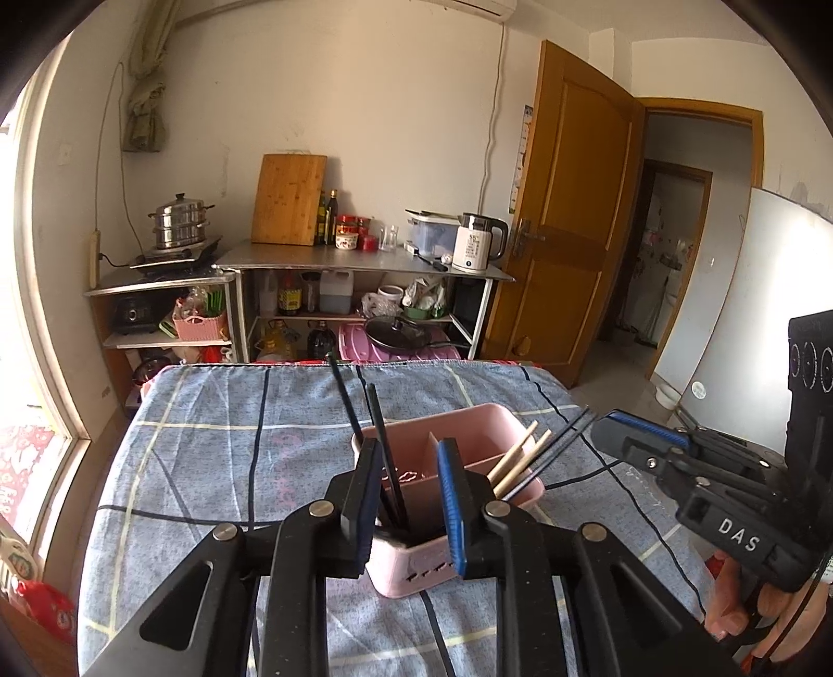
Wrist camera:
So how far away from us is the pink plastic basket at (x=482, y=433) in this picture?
~299 mm
